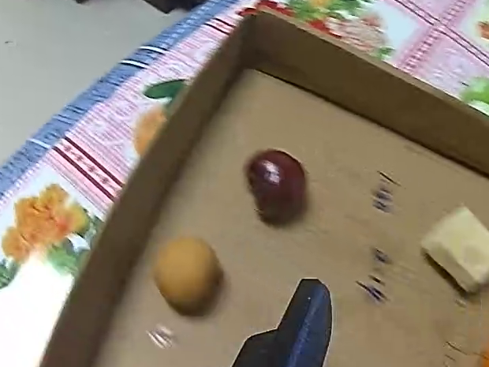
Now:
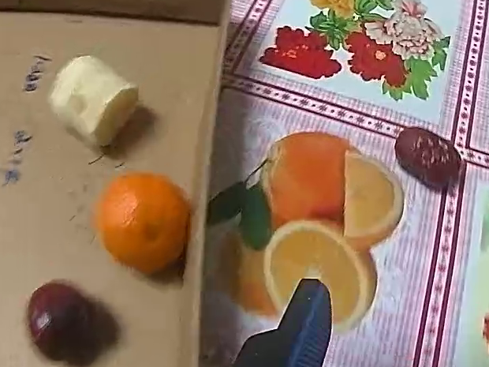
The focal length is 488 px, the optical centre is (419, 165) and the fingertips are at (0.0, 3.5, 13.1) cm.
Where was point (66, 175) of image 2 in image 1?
[434, 310]
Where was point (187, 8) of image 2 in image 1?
out of view
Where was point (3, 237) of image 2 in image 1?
[371, 353]
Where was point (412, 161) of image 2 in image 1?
out of view
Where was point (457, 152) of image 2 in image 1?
out of view
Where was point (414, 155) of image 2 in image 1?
out of view
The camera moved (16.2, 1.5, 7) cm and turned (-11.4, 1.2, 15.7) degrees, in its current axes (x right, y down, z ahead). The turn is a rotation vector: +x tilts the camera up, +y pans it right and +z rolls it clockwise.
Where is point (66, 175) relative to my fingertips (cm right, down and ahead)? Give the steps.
Match in image 1: (434, 310)
Lens distortion: too large to triangulate
Depth by eye ~ 16.8 cm
Right of the camera ~ -15.0 cm
Down from the camera ~ 0.4 cm
From the fingertips = (right, down, depth) - fingertips = (-15.0, 0.4, 16.8) - (0.0, 3.5, 13.1) = (-15.0, -3.1, 3.7) cm
Between the fingers? no
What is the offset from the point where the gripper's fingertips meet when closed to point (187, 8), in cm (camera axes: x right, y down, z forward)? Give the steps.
Match in image 1: out of view, so can't triangulate
Depth by eye ~ 21.9 cm
Right of the camera ~ -11.8 cm
Down from the camera ~ -8.0 cm
From the fingertips = (right, down, depth) - fingertips = (-11.8, -8.0, 21.9) - (0.0, 3.5, 13.1) = (-11.8, -11.5, 8.8) cm
Between the fingers? no
